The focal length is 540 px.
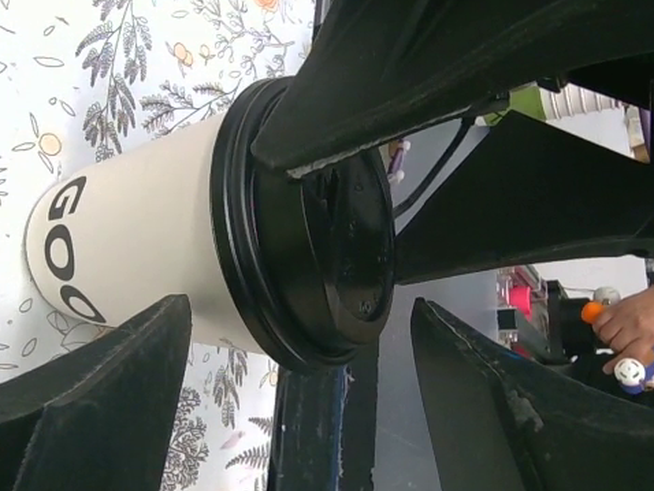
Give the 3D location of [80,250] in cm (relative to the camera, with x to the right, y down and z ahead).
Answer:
(-8.1, 0.2, 17.1)

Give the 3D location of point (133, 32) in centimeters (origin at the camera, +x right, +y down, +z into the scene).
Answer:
(-9.4, -10.3, 25.5)

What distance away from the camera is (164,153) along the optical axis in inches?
6.07

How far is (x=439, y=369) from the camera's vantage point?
12.1 cm

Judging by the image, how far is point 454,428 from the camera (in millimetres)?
110

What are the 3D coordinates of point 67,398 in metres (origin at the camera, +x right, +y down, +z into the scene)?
(-0.038, 0.022, 0.077)

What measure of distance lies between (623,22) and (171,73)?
23.1cm

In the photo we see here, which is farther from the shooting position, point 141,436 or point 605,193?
point 605,193

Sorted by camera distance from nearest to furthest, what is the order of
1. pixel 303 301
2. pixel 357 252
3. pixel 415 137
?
pixel 303 301 → pixel 357 252 → pixel 415 137

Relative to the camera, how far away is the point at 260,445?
0.985 ft

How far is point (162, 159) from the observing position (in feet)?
0.50

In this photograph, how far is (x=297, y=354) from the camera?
140 millimetres

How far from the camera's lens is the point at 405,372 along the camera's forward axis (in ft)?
1.58

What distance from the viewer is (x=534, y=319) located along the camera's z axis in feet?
3.08

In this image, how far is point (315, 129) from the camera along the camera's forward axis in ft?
0.39

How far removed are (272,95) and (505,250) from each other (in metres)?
0.09

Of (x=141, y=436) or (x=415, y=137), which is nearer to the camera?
(x=141, y=436)

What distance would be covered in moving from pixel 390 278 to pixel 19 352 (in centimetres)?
13.7

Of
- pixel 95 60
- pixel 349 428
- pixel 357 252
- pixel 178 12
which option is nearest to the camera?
pixel 357 252

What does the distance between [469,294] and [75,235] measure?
1.893 feet

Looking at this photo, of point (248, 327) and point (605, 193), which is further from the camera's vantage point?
point (605, 193)

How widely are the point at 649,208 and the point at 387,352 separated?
314mm

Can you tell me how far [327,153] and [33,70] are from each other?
0.16 meters
